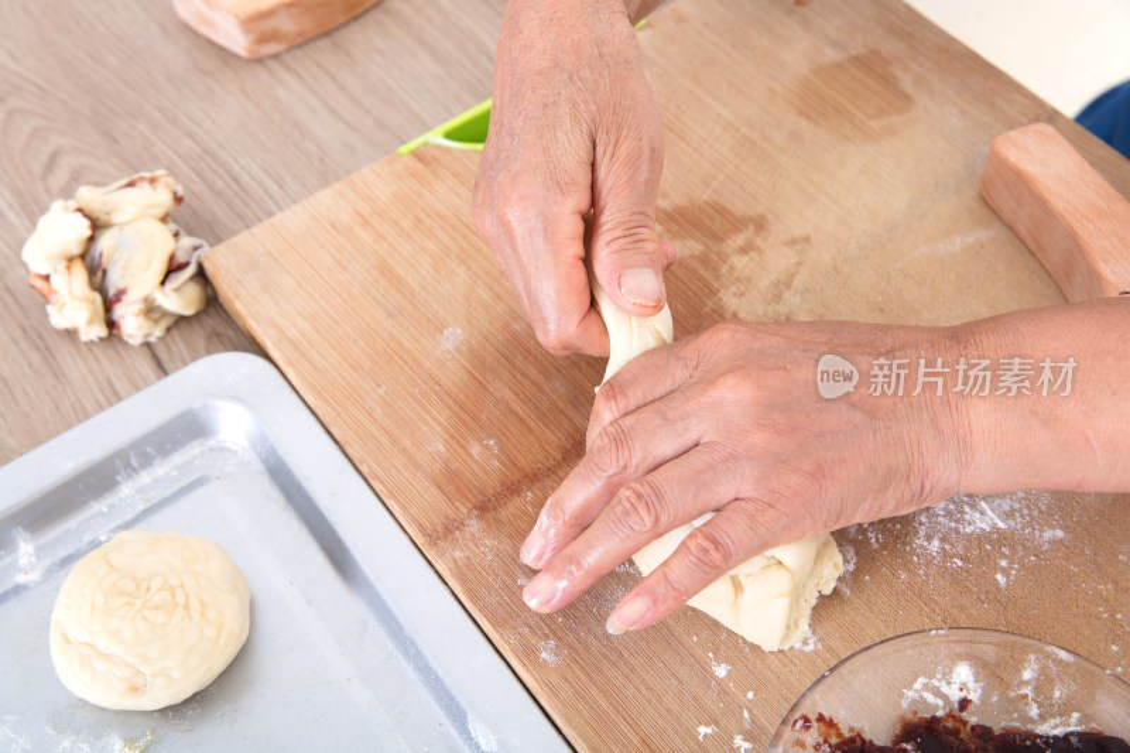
Before the grasp: does the raw pastry dough at x=767, y=574 fit within a 20 centimeters grip aperture? Answer yes or no.
Answer:
yes
Quick question, how long is the raw pastry dough at x=767, y=574? Measure in cm.
Answer:
15.5
camera to the raw pastry dough at x=767, y=574 distance pls
Measure in cm.
Answer:
51.1
